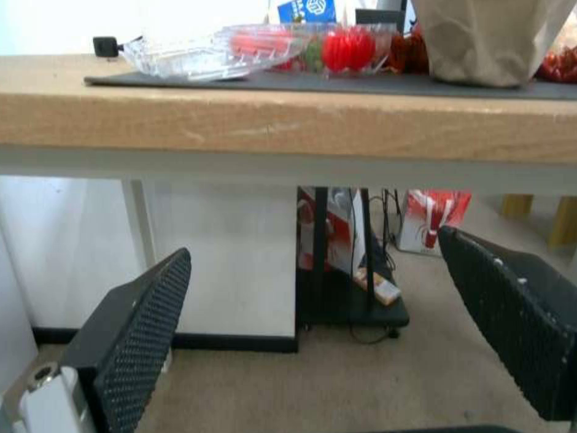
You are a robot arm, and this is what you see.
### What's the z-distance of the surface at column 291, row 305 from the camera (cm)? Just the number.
96.9

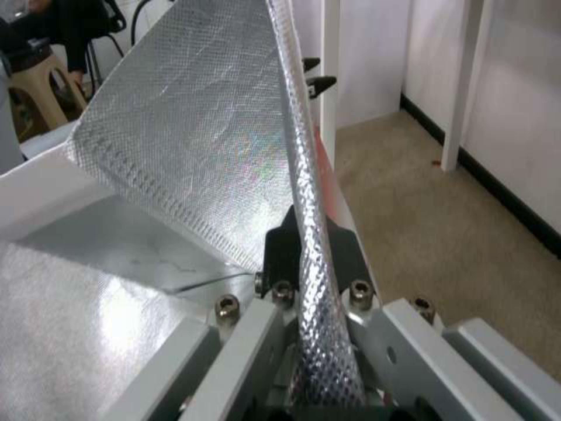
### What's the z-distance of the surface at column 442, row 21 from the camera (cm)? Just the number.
113.0

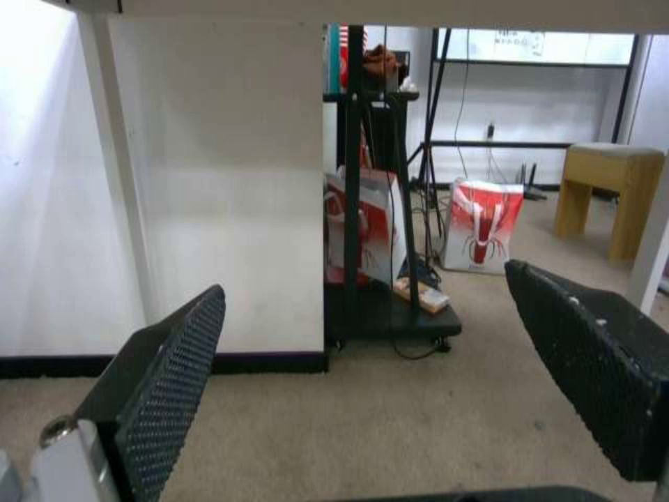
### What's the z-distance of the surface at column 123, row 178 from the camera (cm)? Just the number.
72.1

